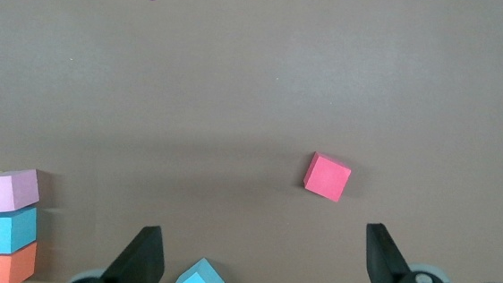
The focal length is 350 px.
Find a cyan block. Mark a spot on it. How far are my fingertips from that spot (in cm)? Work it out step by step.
Where the fingertips would meet: at (265, 228), depth ≈ 16.4 cm
Cyan block: at (16, 224), depth ≈ 58.6 cm
Forward = object depth - fingertip depth = 58.6 - 16.4 = 42.2 cm
Right of the fingertips ≈ -45.4 cm
Down from the fingertips ≈ 14.8 cm
Distance = sqrt(forward^2 + right^2 + down^2) = sqrt(42.2^2 + (-45.4)^2 + 14.8^2) = 63.7 cm
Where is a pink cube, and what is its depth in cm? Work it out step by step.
Location: (327, 176)
Edges: (309, 169), (345, 184)
Size in pixels = sqrt((345 - 309)^2 + (184 - 169)^2) = 39 px
Real size ≈ 6.5 cm
Distance = focal length * real size / size in pixels = 350 * 6.5 / 39 = 58.3 cm
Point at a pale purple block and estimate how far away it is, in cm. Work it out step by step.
Location: (19, 185)
Edges: (17, 171), (20, 208)
Size in pixels = sqrt((20 - 17)^2 + (208 - 171)^2) = 37 px
Real size ≈ 6.3 cm
Distance = focal length * real size / size in pixels = 350 * 6.3 / 37 = 59.6 cm
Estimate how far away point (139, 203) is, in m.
0.635
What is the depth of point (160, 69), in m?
0.634
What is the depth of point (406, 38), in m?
0.631
